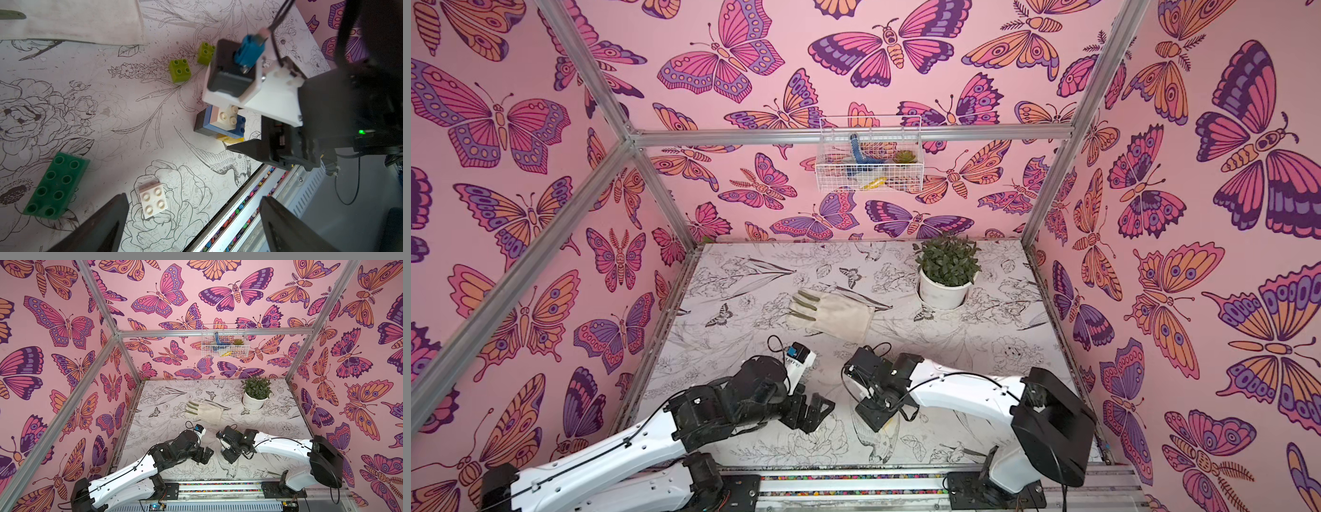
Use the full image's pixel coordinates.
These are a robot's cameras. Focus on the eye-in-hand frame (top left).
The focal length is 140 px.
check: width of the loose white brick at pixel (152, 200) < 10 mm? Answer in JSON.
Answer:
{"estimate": false}
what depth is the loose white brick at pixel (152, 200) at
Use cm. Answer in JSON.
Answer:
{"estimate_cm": 19.1}
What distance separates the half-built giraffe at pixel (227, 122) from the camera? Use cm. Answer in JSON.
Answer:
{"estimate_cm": 19.1}
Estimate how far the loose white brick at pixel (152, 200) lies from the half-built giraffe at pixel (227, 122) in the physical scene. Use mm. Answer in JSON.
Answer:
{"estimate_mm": 141}
